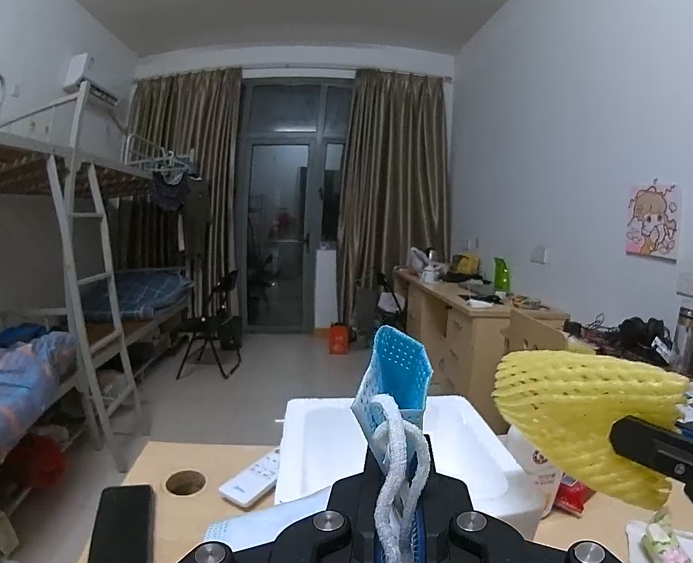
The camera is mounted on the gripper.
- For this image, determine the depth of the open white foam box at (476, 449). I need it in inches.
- 11 in.
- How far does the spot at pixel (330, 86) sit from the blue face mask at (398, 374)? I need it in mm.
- 4115 mm.
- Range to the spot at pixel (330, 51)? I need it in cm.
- 347 cm.
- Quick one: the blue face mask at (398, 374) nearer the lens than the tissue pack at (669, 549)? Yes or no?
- Yes.
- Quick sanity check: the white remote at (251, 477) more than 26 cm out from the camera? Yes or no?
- Yes.
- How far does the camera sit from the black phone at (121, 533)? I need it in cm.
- 30 cm.
